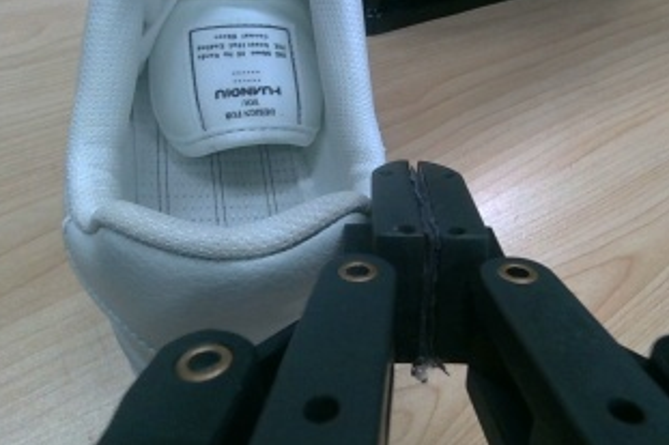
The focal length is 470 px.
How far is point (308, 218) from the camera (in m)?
0.099
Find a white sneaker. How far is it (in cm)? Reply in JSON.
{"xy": [226, 151], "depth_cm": 16.7}
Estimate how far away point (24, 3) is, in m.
0.232
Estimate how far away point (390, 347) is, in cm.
6.3
